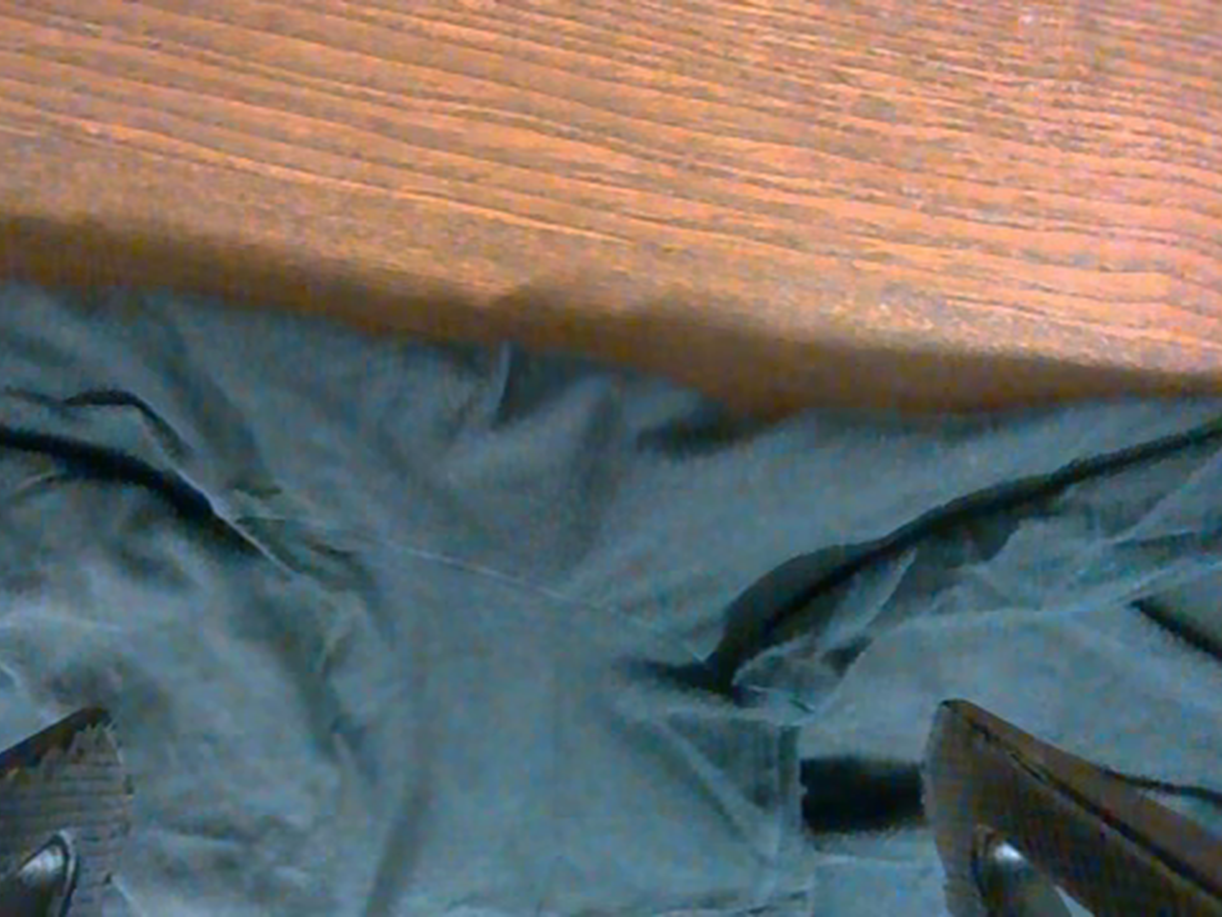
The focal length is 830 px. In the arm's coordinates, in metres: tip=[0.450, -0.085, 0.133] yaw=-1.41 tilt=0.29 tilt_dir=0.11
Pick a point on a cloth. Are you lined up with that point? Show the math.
Cloth: pixel (479, 587)
Spot straight below the gripper: (520, 512)
Error right in the image ≈ -0.011 m
Error up in the image ≈ -0.022 m
Image right, in the arm's axes = (cos(yaw), sin(yaw)) = (cos(-1.41), sin(-1.41)) = (0.160, -0.987)
Image up, in the arm's axes = (-sin(yaw), cos(yaw)) = (0.987, 0.160)
Move = error right × image right + error up × image up = -0.011 × (0.160, -0.987) + (-0.022) × (0.987, 0.160) = (-0.023, 0.007) m
Goal = tip + move = (0.450, -0.085) + (-0.023, 0.007) = (0.427, -0.078) m
Distance to move = √((-0.023)² + 0.007²) = 0.024 m
Lined up (within 0.02 m)? 0.024 ≥ 0.02, so no
